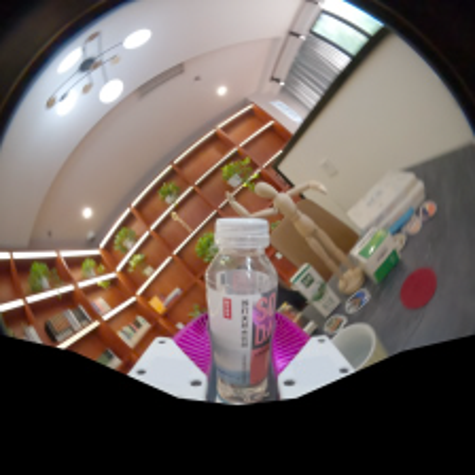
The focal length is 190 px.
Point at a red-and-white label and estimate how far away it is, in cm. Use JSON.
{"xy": [230, 319], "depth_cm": 9.8}
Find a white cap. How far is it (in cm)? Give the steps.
Location: (249, 227)
Edge pixels: (241, 219), (241, 249)
Span in pixels = 249 - 219 = 30 px
Physical span ~ 1.6 cm
Depth = focal length * physical span / span in pixels = 190 * 1.6 / 30 = 10.1 cm
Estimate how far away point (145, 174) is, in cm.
218.2
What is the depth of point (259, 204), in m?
2.51
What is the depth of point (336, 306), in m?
0.37
